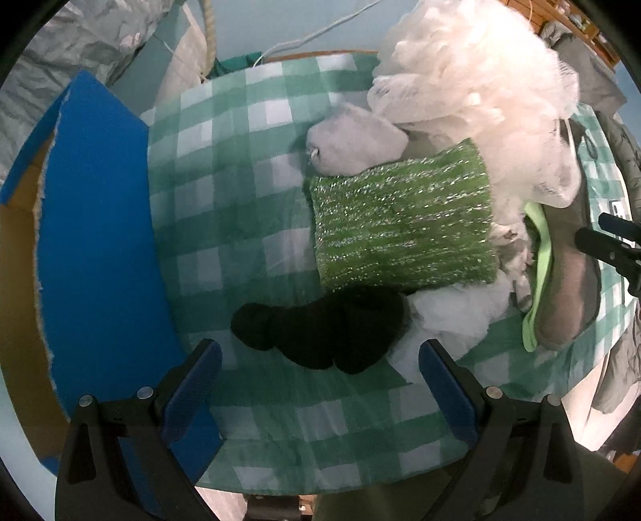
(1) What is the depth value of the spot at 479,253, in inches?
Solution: 4.4 inches
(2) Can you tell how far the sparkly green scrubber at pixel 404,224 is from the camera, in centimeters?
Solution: 12.1 centimeters
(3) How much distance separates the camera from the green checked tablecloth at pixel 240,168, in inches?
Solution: 6.6 inches
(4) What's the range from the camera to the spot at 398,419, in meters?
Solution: 0.148 meters
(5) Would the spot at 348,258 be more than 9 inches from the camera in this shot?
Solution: No
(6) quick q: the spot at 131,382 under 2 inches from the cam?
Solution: No
